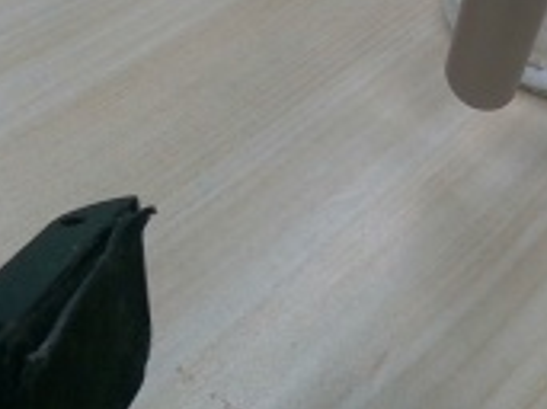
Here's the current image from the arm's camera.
<question>Who's farther from the camera here, the spot at pixel <273, 55> or the spot at pixel <481, 385>?
A. the spot at pixel <481, 385>
B. the spot at pixel <273, 55></question>
<answer>B</answer>
<question>Who's farther from the camera here, the spot at pixel <318, 59> or the spot at pixel <356, 196>?
A. the spot at pixel <356, 196>
B. the spot at pixel <318, 59></question>
<answer>B</answer>
<question>Who's farther from the camera here, the spot at pixel <187, 394> or the spot at pixel <158, 170>?
A. the spot at pixel <158, 170>
B. the spot at pixel <187, 394></question>
<answer>A</answer>
<question>What's the distance from my viewpoint to the spot at pixel <478, 292>?
A. 7cm
B. 31cm
C. 15cm</question>
<answer>C</answer>
